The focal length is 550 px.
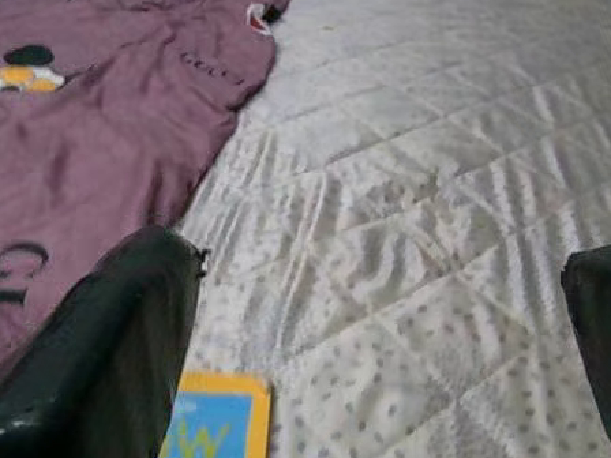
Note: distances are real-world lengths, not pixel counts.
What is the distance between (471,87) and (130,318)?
758 millimetres

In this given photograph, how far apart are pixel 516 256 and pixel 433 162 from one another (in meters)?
0.156

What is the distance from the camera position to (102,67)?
27.97 inches

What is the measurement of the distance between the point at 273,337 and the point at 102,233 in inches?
6.77

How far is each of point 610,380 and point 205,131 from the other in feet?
1.900

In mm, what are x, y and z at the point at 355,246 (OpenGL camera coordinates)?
(47, -16, -522)

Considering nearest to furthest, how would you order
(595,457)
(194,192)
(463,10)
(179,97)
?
1. (595,457)
2. (194,192)
3. (179,97)
4. (463,10)

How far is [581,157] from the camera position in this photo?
646 mm

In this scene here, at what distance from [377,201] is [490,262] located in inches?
5.11

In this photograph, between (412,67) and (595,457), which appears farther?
(412,67)

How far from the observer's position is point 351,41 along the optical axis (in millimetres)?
842

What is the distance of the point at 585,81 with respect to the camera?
79.2cm

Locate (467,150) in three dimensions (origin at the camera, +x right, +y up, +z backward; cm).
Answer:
(18.9, 9.1, -64.4)

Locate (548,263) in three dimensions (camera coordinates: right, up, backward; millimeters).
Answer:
(230, -33, -513)

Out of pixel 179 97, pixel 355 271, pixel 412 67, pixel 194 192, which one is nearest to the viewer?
pixel 355 271

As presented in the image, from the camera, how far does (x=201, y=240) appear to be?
1.704 feet

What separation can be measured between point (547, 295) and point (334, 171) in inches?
9.88

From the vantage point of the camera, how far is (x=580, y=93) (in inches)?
30.06

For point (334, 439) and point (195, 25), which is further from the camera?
point (195, 25)

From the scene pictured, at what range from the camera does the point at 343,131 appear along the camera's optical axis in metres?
0.663

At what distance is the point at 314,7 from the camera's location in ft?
3.051

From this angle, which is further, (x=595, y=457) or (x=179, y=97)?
(x=179, y=97)

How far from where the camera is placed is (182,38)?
77.5 cm
